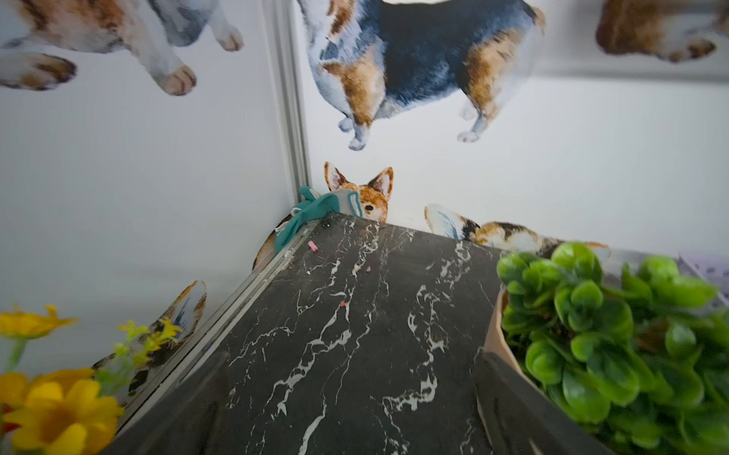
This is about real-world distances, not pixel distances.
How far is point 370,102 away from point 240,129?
0.211m

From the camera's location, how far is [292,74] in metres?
0.436

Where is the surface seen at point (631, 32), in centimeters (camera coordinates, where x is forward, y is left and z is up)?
(28.8, -31.2, 20.1)

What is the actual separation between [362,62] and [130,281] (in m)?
0.414

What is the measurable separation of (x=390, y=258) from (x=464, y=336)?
158 mm

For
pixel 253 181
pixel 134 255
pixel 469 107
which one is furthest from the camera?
pixel 253 181

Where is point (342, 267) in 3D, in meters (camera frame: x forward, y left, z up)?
(0.417, 0.023, -0.069)

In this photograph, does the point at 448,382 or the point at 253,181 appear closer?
the point at 448,382

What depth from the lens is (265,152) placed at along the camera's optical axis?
17.57 inches

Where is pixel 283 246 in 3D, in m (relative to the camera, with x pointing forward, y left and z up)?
(0.487, 0.140, -0.044)

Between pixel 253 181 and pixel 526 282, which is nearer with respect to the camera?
pixel 526 282

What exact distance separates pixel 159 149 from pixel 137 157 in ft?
0.081

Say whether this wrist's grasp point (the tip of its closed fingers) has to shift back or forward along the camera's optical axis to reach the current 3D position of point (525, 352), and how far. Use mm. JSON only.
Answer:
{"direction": "forward", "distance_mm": 81}

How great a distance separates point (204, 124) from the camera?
0.329 m

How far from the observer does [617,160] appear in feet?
1.138

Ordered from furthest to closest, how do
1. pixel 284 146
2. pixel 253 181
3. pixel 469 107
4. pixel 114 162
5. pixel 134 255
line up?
1. pixel 284 146
2. pixel 253 181
3. pixel 469 107
4. pixel 134 255
5. pixel 114 162

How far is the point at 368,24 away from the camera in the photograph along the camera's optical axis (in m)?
0.375

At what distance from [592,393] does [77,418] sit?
26.0cm

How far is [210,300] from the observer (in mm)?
392

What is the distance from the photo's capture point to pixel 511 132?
0.378 metres

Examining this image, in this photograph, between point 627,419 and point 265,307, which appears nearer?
point 627,419

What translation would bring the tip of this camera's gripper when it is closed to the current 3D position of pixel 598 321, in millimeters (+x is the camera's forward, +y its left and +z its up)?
(60, -148, -7)

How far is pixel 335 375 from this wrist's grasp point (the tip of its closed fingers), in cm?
21.7

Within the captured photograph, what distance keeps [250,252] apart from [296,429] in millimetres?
285

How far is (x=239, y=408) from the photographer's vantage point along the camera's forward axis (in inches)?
10.11

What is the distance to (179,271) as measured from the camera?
33.4 centimetres

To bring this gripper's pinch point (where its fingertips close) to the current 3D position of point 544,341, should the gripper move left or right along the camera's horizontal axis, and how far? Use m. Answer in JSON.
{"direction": "right", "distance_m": 0.126}
